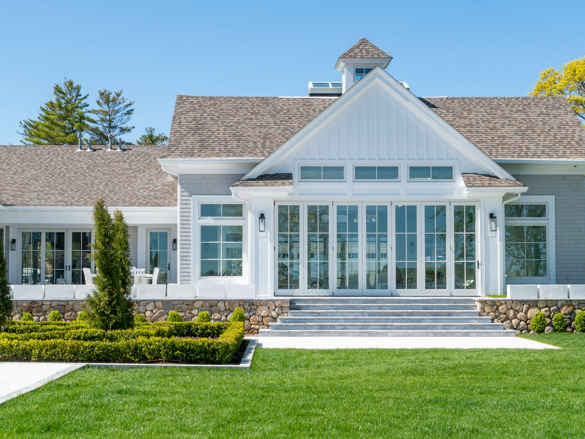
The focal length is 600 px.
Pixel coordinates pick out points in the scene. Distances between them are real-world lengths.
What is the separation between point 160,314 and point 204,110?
6.80m

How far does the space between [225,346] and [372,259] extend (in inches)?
264

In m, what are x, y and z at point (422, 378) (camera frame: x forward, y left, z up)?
(8.51, -1.83, -2.24)

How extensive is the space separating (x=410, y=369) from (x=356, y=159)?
24.7 feet

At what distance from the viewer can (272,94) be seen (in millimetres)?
21996

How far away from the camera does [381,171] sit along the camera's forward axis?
15637 millimetres

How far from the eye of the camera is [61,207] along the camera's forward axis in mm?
18043

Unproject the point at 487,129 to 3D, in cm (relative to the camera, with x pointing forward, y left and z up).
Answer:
(1759, -569, 262)

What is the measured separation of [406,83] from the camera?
863 inches

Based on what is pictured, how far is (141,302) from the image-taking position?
1442 cm

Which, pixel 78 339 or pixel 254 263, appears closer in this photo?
pixel 78 339

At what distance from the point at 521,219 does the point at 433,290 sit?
328 centimetres

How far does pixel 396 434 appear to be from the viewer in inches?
230

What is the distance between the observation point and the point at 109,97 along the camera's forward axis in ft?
150

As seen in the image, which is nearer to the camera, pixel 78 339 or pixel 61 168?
pixel 78 339

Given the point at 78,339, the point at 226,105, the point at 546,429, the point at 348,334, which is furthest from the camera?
the point at 226,105

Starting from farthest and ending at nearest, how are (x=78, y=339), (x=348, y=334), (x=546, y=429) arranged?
(x=348, y=334), (x=78, y=339), (x=546, y=429)

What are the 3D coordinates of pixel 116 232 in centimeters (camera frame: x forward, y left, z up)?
(1172, 342, -26)

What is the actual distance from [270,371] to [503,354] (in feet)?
14.3

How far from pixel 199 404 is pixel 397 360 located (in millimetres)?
4201

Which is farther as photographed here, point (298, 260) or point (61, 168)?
point (61, 168)

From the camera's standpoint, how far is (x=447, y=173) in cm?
1568

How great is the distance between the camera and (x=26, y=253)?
19036mm
